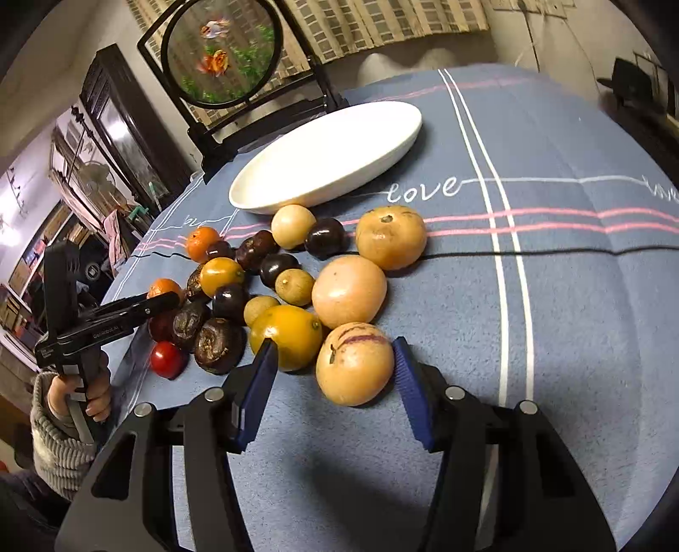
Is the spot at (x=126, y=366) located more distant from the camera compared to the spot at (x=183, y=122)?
No
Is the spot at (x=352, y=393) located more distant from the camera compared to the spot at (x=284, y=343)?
No
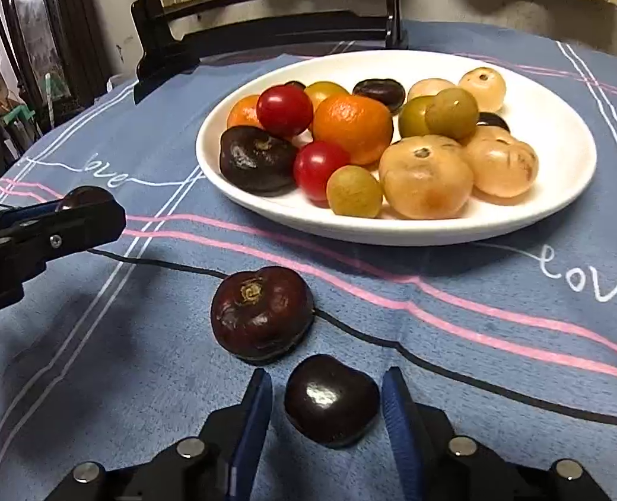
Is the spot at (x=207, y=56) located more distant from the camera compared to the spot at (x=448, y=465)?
Yes
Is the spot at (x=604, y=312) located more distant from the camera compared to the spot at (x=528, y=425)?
Yes
